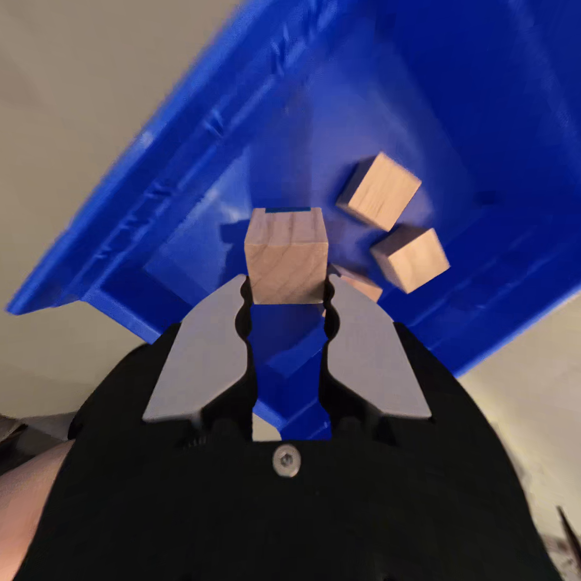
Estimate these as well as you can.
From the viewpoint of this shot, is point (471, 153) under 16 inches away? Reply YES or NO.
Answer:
YES
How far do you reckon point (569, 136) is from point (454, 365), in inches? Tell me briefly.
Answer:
The estimated distance from point (454, 365) to point (569, 136) is 5.8 inches.
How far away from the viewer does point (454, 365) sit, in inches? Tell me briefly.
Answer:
The photo places point (454, 365) at a depth of 6.3 inches.
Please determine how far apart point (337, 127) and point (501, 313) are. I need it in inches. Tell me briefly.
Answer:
The distance of point (337, 127) from point (501, 313) is about 7.0 inches.
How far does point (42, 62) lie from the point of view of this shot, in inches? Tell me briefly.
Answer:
Looking through the camera, point (42, 62) is about 6.4 inches away.
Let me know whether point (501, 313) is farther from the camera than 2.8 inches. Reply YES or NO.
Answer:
YES
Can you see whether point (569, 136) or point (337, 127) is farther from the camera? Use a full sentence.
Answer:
Depth comparison of point (569, 136) and point (337, 127): the farther is point (337, 127).
